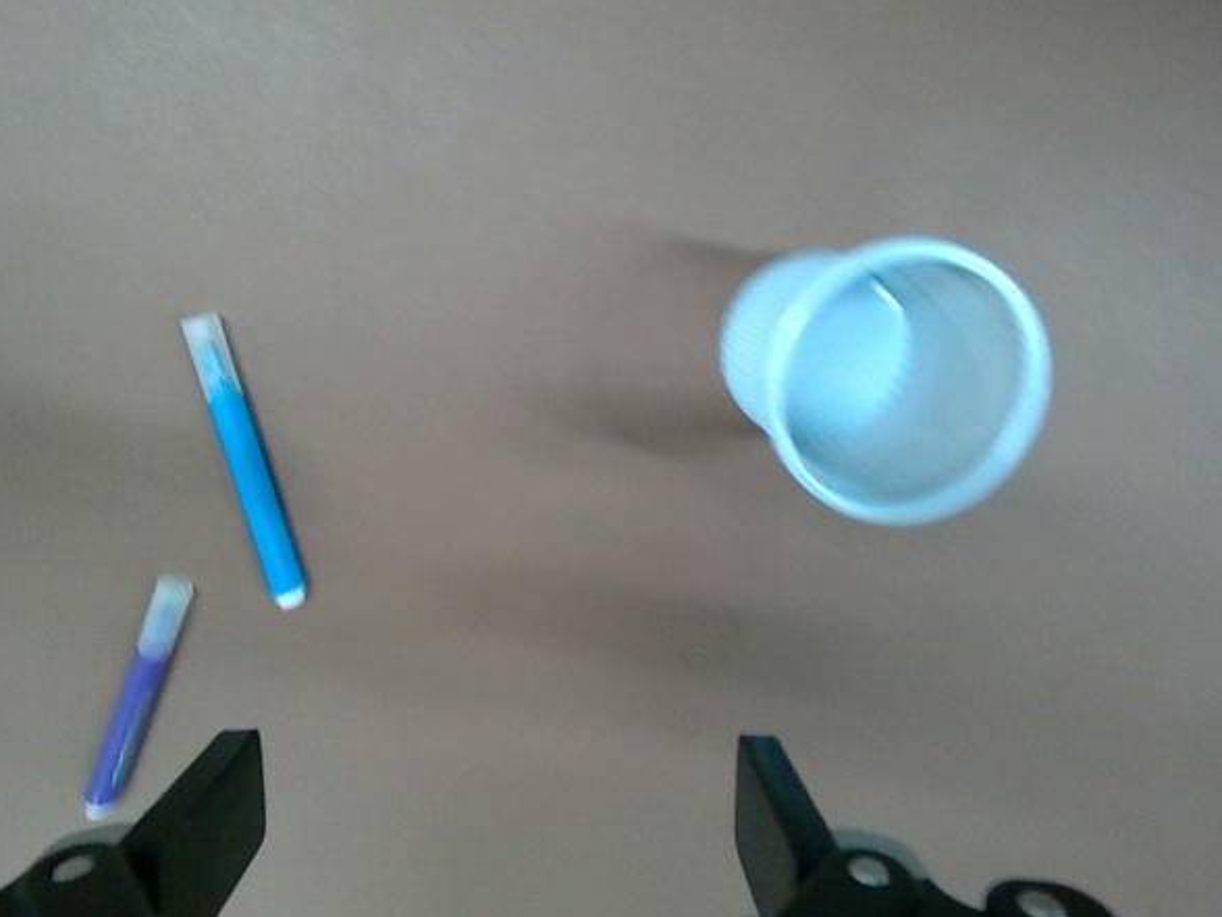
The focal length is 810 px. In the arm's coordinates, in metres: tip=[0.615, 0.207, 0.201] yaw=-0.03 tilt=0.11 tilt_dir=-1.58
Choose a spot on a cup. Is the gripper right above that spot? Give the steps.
Cup: at (890, 377)
Where the gripper would land: (532, 491)
Gap right in the picture ≈ 0.156 m
Gap up in the picture ≈ 0.052 m
Picture right, in the arm's axes = (cos(yaw), sin(yaw)) = (cos(-0.03), sin(-0.03)) = (1.000, -0.030)
Picture up, in the arm's axes = (-sin(yaw), cos(yaw)) = (0.030, 1.000)
Move = gap right × picture right + gap up × picture up = 0.156 × (1.000, -0.030) + 0.052 × (0.030, 1.000) = (0.158, 0.047) m
New position = tip + move = (0.615, 0.207) + (0.158, 0.047) = (0.773, 0.254) m
Length of the move = √(0.158² + 0.047²) = 0.165 m
Lined up (within 0.02 m)? 0.165 ≥ 0.02, so no
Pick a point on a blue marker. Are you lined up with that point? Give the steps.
Blue marker: at (248, 462)
Where the gripper would land: (532, 491)
Gap right in the picture ≈ -0.124 m
Gap up in the picture ≈ 0.017 m
Picture right, in the arm's axes = (cos(yaw), sin(yaw)) = (cos(-0.03), sin(-0.03)) = (1.000, -0.030)
Picture up, in the arm's axes = (-sin(yaw), cos(yaw)) = (0.030, 1.000)
Move = gap right × picture right + gap up × picture up = -0.124 × (1.000, -0.030) + 0.017 × (0.030, 1.000) = (-0.123, 0.021) m
New position = tip + move = (0.615, 0.207) + (-0.123, 0.021) = (0.492, 0.228) m
Length of the move = √((-0.123)² + 0.021²) = 0.125 m
Lined up (within 0.02 m)? 0.125 ≥ 0.02, so no
